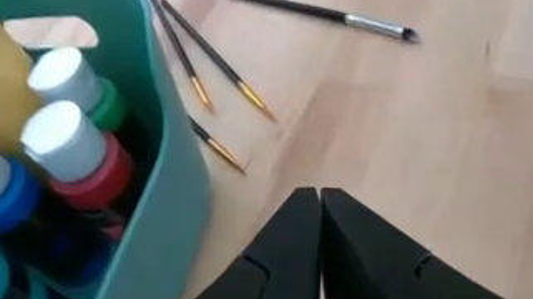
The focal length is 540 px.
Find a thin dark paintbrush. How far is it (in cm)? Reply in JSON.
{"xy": [175, 15], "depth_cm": 40.7}
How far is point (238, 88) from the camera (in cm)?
34.3
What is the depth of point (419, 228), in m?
0.25
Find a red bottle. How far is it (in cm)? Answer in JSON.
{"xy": [87, 161], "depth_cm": 21.8}
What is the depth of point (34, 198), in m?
0.24
